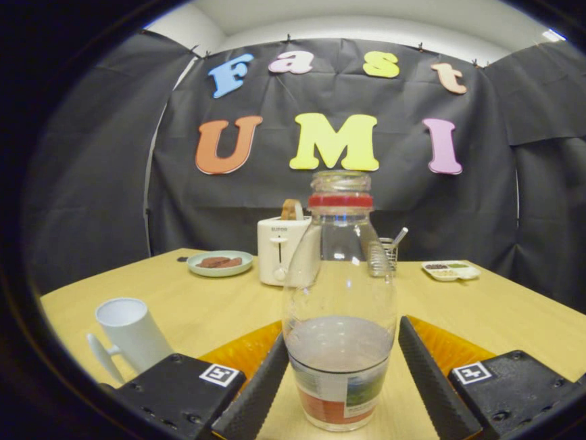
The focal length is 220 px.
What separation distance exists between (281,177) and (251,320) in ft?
2.046

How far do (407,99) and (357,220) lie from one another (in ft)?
3.317

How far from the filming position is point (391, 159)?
74.8 cm

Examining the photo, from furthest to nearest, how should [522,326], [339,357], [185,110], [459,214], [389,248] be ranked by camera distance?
1. [185,110]
2. [459,214]
3. [389,248]
4. [522,326]
5. [339,357]

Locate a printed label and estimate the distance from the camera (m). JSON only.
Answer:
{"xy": [341, 393], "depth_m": 0.088}

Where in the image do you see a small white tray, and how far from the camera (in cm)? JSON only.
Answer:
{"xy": [451, 271], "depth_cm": 45.7}

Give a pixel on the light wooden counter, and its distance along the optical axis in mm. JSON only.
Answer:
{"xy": [516, 314], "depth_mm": 200}

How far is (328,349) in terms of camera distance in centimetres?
9.1

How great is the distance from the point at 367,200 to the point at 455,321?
31.6 cm

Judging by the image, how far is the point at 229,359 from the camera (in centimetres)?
9.1

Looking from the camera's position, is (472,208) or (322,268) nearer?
(322,268)

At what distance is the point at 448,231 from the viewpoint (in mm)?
697

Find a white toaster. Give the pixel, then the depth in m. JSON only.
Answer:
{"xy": [278, 250], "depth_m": 0.454}

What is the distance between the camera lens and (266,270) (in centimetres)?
46.3

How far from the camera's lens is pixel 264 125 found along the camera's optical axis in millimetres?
856

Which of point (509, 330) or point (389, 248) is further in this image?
point (389, 248)

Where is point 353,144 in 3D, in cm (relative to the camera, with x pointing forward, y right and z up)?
(78.3, 21.5, 33.6)

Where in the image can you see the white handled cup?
[130, 334]

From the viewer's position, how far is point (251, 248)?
82.9cm

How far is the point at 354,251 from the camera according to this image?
100 millimetres

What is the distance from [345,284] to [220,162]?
903 mm

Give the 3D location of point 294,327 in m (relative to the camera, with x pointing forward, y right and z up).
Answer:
(0.103, -0.002, -0.063)
